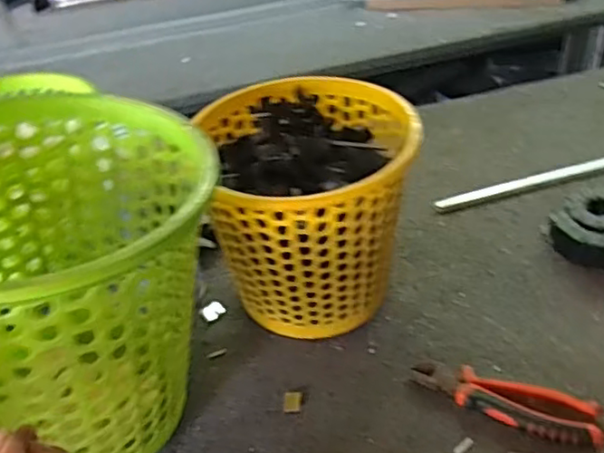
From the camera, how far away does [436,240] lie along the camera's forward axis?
71.9 centimetres

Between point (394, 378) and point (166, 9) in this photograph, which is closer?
point (394, 378)

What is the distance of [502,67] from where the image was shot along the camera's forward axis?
6.766ft

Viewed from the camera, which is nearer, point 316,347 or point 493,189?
point 316,347

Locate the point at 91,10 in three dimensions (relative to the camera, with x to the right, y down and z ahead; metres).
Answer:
(-0.595, -0.609, 1.751)

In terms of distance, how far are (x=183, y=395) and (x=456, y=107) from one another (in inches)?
25.47

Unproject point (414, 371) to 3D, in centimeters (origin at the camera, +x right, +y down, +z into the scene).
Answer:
(10.2, 13.2, 57.1)

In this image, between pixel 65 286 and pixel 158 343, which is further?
pixel 158 343

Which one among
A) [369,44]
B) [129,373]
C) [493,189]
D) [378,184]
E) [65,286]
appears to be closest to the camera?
[65,286]

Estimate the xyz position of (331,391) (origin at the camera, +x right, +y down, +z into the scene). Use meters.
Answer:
(0.027, 0.148, 0.563)

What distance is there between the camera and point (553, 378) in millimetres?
559

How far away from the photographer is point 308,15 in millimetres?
1716

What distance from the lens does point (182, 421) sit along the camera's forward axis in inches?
21.46

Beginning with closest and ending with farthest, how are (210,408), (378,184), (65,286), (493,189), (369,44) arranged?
(65,286) < (378,184) < (210,408) < (493,189) < (369,44)

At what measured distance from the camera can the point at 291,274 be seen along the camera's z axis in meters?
0.537

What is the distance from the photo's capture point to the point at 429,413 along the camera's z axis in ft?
1.764

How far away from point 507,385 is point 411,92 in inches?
58.56

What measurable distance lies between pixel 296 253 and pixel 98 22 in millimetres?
1511

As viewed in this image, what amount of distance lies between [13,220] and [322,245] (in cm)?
27.9

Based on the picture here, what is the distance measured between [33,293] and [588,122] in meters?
0.812

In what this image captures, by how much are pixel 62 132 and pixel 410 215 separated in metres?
0.410

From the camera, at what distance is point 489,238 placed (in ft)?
2.356

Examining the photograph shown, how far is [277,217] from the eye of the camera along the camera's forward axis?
1.601ft
